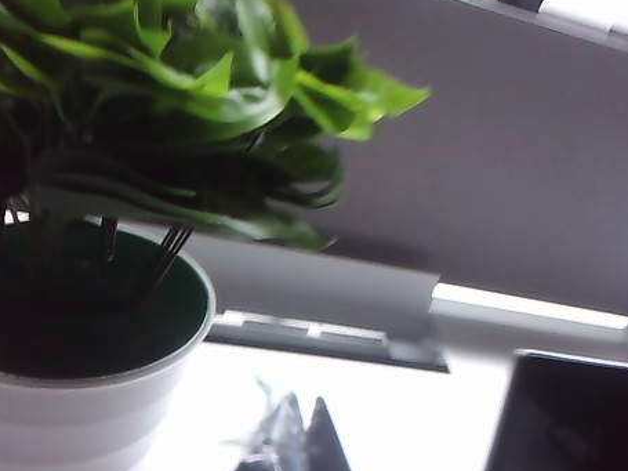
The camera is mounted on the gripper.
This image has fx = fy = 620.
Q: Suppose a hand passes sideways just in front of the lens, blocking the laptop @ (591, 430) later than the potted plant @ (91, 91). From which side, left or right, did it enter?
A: Left
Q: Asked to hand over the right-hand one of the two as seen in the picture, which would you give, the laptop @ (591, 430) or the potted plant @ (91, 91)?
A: The laptop
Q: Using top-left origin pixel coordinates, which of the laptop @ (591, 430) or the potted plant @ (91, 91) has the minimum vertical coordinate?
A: The potted plant
